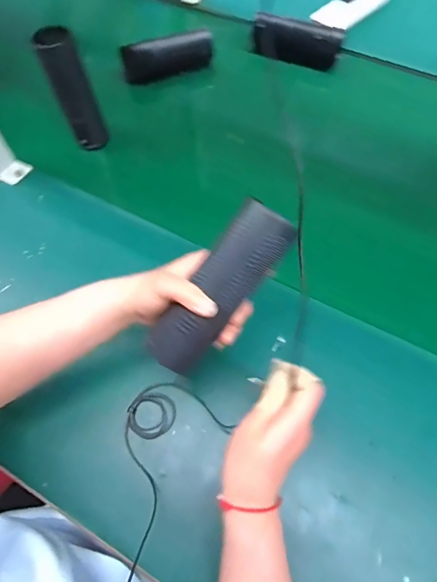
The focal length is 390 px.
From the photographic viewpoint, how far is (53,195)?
58.2 cm

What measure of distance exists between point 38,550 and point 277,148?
736 mm

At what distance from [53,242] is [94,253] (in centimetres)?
5.7

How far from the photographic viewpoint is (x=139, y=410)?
1.444 feet

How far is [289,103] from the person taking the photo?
0.77 meters

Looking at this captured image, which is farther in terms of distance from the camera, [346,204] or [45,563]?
[346,204]

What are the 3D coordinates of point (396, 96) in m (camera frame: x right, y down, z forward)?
(0.335, -0.365, 0.740)

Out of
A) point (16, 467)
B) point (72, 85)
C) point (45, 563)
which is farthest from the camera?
point (72, 85)

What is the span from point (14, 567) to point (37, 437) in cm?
25.1

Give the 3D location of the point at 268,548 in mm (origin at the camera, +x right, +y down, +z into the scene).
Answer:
(41, 213, 326)

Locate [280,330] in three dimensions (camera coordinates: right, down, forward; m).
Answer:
(0.076, 0.049, 0.484)

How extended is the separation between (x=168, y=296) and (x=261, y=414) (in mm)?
127

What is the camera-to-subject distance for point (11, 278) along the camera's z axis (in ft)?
1.72

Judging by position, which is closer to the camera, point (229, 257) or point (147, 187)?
point (229, 257)

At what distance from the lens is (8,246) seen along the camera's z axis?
1.770ft

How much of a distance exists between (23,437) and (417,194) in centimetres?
76.9

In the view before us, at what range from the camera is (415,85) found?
2.389ft

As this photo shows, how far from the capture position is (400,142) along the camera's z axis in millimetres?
756

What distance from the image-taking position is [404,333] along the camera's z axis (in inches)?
30.10

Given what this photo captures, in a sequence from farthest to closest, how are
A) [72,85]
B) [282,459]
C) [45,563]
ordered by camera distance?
[72,85] > [282,459] > [45,563]

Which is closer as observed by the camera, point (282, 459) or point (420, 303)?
point (282, 459)

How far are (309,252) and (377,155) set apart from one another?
8.97 inches

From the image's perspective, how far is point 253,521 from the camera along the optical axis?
0.33 metres
